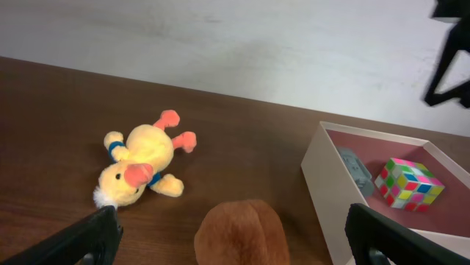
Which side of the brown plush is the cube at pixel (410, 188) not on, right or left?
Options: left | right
left
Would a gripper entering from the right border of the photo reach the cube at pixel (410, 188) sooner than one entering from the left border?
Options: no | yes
yes
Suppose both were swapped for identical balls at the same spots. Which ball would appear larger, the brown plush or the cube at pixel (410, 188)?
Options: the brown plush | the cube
the brown plush
